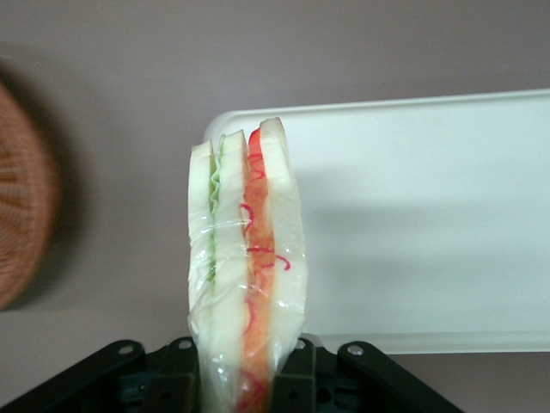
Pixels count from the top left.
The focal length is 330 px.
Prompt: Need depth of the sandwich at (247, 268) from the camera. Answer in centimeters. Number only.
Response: 12.8

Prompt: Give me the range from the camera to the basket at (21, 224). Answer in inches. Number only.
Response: 13.9

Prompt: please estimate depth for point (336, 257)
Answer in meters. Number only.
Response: 0.351

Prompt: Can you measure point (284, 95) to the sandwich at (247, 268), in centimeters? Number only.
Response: 24.1

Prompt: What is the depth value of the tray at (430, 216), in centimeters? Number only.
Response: 33.6

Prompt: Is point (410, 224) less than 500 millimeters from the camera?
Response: yes

